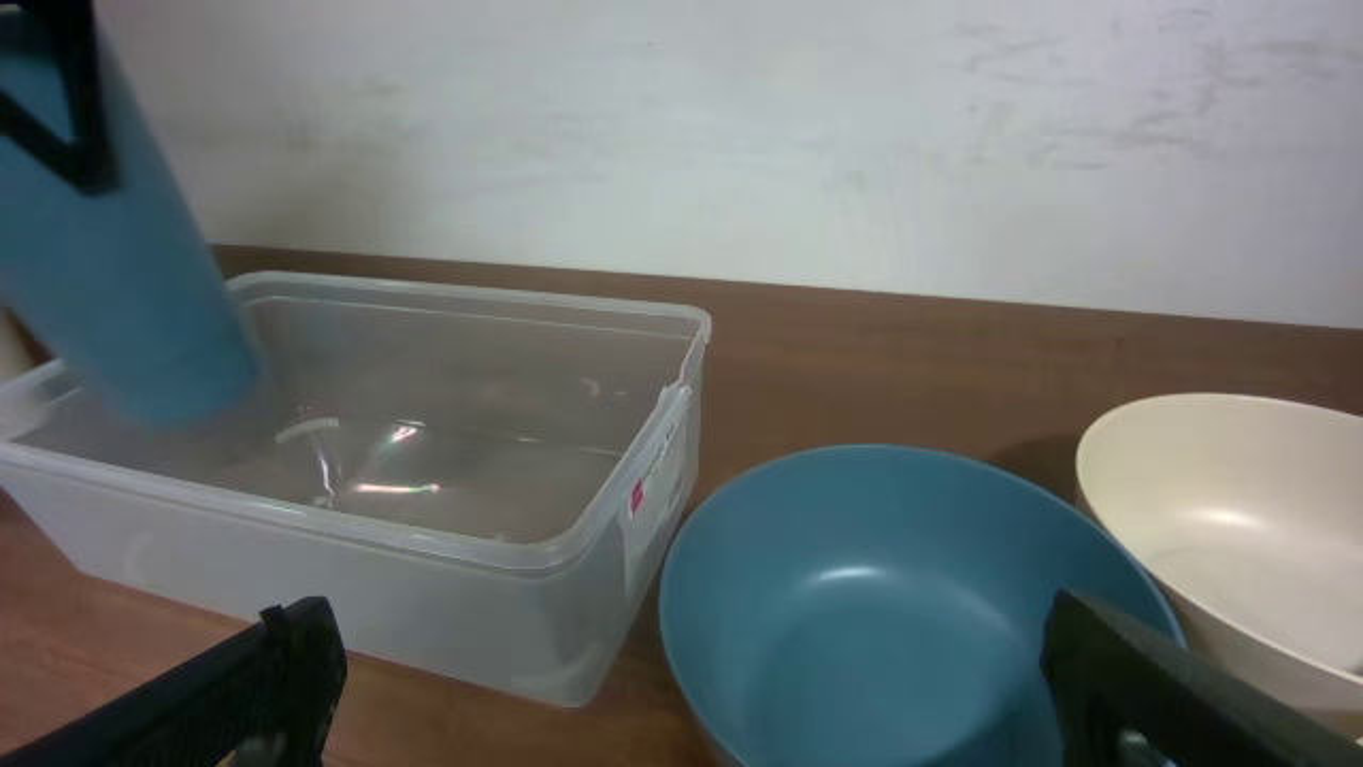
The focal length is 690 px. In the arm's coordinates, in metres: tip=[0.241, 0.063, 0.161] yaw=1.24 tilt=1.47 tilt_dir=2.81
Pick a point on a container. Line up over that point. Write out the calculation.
Container: pixel (441, 480)
Where the gripper would land: below the picture
Error right in the picture ≈ -0.147 m
Error up in the picture ≈ 0.257 m
Picture right, in the arm's axes = (cos(yaw), sin(yaw)) = (cos(1.24), sin(1.24)) = (0.325, 0.946)
Picture up, in the arm's axes = (-sin(yaw), cos(yaw)) = (-0.946, 0.325)
Move = error right · picture right + error up · picture up = -0.147 · (0.325, 0.946) + 0.257 · (-0.946, 0.325) = (-0.291, -0.056) m
Target = tip + move = (0.241, 0.063) + (-0.291, -0.056) = (-0.050, 0.007) m
Distance to move = √((-0.291)² + (-0.056)²) = 0.296 m
Lined up already (within 0.02 m)? 0.296 ≥ 0.02, so no
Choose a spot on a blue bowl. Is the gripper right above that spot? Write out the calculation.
Blue bowl: pixel (867, 567)
Where the gripper would land: below the picture
Error right in the picture ≈ 0.079 m
Error up in the picture ≈ 0.164 m
Picture right, in the arm's axes = (cos(yaw), sin(yaw)) = (cos(1.24), sin(1.24)) = (0.325, 0.946)
Picture up, in the arm's axes = (-sin(yaw), cos(yaw)) = (-0.946, 0.325)
Move = error right · picture right + error up · picture up = 0.079 · (0.325, 0.946) + 0.164 · (-0.946, 0.325) = (-0.129, 0.128) m
Target = tip + move = (0.241, 0.063) + (-0.129, 0.128) = (0.112, 0.191) m
Distance to move = √((-0.129)² + 0.128²) = 0.182 m
Lined up (within 0.02 m)? 0.182 ≥ 0.02, so no
